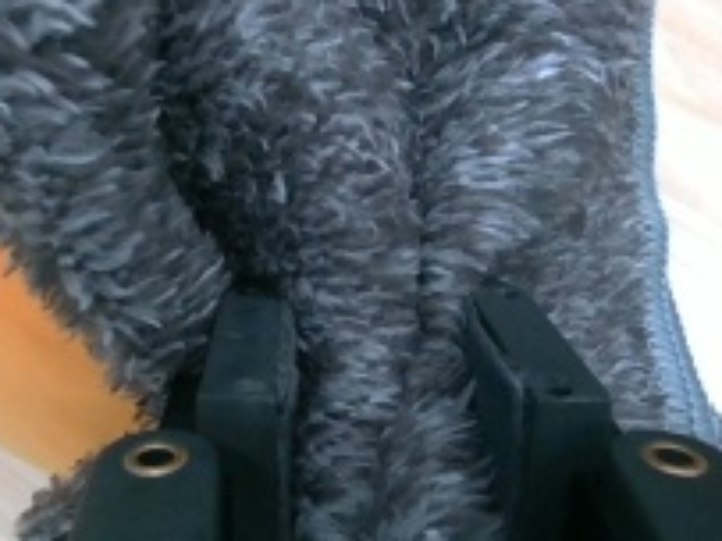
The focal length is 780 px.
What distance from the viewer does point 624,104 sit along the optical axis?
0.12 meters

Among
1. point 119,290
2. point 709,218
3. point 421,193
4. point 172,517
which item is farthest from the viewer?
point 709,218

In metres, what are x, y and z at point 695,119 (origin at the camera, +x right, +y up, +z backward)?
(0.108, 0.049, -0.260)

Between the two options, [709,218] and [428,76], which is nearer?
[428,76]

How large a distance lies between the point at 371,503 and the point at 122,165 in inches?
1.86

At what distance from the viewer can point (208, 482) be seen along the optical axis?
65 millimetres

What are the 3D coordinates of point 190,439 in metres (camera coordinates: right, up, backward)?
(-0.016, -0.016, -0.071)

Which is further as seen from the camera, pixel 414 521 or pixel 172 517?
pixel 414 521

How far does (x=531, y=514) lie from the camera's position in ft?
0.25

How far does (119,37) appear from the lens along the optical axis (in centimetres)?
7.8

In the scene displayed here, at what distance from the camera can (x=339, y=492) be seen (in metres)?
0.09

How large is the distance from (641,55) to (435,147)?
4.4cm

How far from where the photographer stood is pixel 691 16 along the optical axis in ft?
0.91

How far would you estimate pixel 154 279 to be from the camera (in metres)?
0.09

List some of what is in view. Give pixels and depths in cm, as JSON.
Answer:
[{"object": "grey furry cover", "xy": [389, 126], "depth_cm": 9.9}]

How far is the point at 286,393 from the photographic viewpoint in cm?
7.9

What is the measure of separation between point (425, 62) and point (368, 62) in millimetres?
15

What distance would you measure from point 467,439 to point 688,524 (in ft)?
0.10
